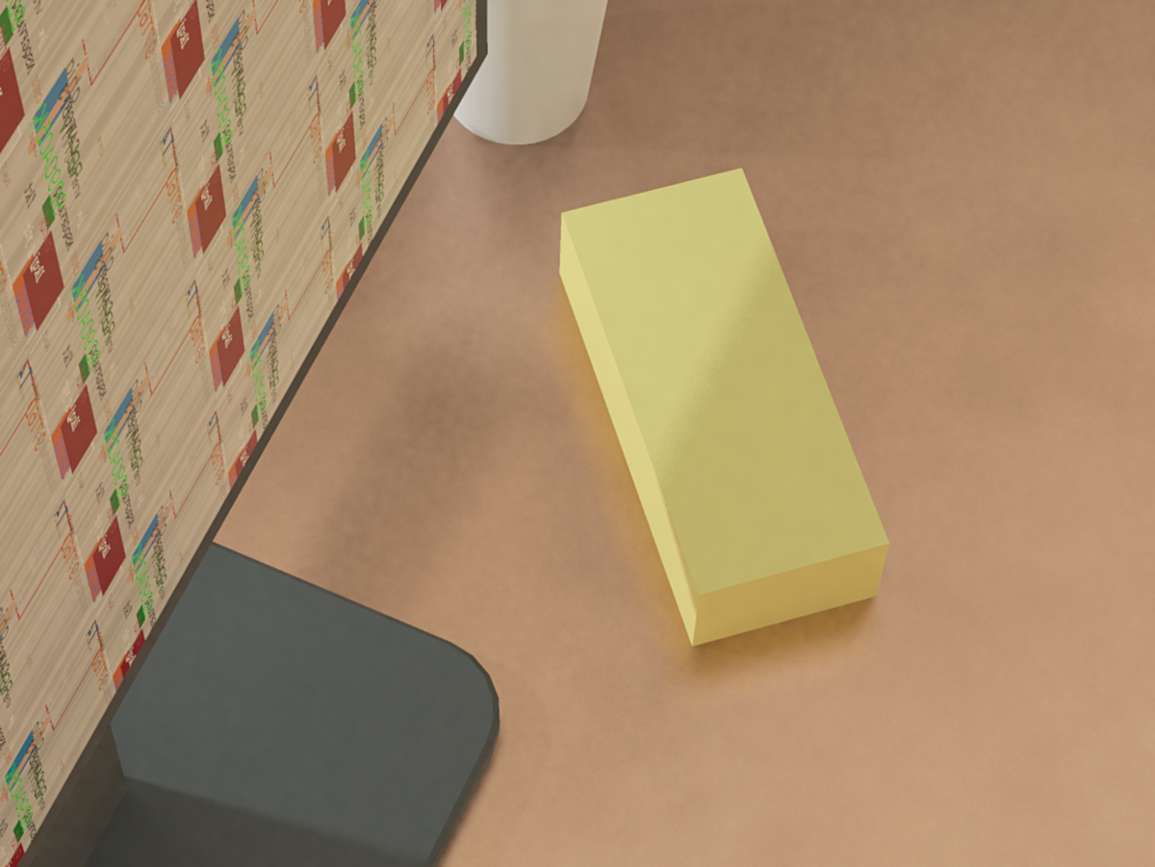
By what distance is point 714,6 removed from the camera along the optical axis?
1080 mm

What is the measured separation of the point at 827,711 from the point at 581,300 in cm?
15.1

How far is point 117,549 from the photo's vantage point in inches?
31.52

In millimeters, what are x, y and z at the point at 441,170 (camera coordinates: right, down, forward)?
(-45, -86, 1046)

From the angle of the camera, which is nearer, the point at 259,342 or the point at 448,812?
the point at 259,342

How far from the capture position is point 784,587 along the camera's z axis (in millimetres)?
950

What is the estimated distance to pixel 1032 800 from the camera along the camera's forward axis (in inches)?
37.25

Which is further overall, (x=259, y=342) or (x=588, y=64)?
(x=588, y=64)

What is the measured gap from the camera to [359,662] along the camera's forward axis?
95.1 centimetres

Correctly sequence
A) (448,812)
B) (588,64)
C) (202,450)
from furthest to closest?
(588,64)
(448,812)
(202,450)

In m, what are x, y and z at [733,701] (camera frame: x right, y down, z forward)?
(0.047, 0.080, 0.959)

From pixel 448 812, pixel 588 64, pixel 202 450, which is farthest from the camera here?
pixel 588 64

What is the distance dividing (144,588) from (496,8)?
0.236m

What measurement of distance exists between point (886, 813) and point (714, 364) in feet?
0.475

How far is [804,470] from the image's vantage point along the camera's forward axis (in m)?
0.956

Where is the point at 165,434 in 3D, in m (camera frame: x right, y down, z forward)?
(-0.103, 0.000, 0.801)

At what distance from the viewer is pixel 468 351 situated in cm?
101.4

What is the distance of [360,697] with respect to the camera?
946 mm

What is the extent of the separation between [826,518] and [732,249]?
0.096 meters

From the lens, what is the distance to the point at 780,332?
0.978m

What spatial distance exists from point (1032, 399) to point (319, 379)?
225 millimetres

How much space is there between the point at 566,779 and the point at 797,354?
0.147m

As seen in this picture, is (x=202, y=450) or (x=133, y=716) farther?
(x=133, y=716)
